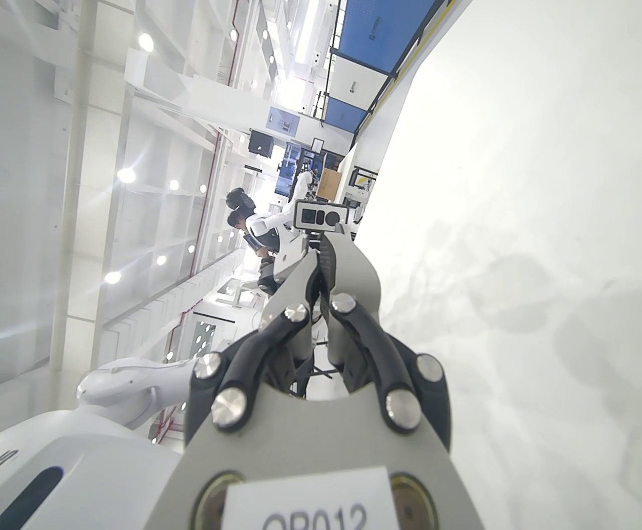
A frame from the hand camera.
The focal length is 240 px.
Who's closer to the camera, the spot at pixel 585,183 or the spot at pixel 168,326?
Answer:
The spot at pixel 585,183
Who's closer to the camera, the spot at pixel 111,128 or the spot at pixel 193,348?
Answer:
The spot at pixel 111,128
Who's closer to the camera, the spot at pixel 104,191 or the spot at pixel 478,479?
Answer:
The spot at pixel 478,479
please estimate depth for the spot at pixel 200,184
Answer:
5.93 metres
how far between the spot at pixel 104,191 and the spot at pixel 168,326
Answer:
3.24 metres
